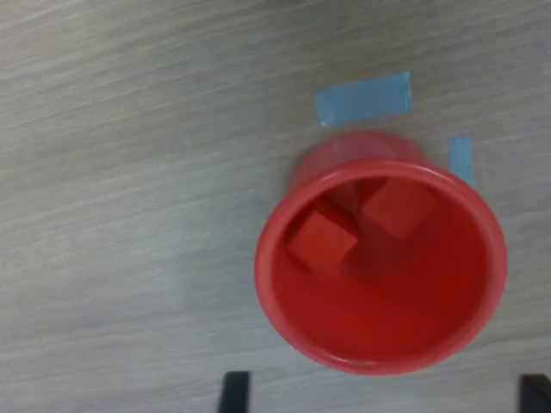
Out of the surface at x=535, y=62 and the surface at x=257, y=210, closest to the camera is the surface at x=535, y=62.
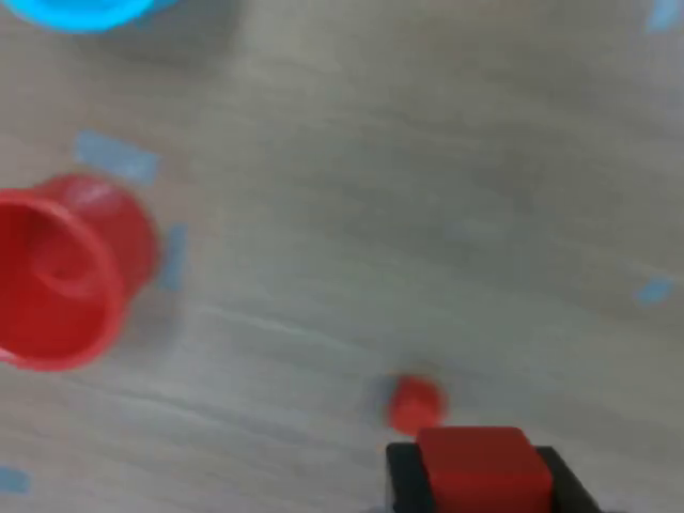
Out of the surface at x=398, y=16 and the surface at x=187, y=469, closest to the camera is the surface at x=398, y=16.
